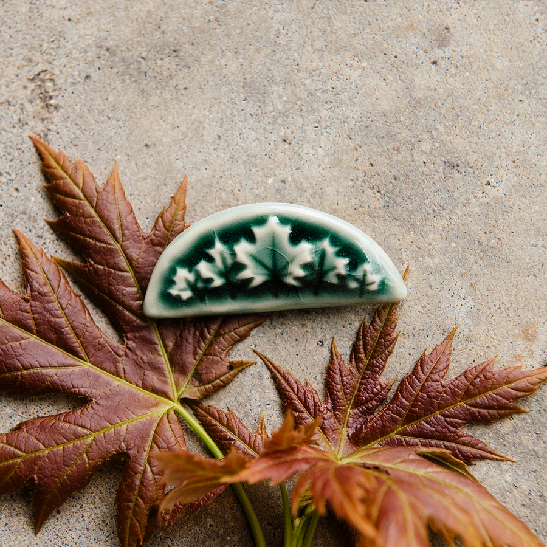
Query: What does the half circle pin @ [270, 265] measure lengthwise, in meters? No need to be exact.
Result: 0.05 metres
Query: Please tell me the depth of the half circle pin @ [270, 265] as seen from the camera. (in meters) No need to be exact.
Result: 0.13 metres
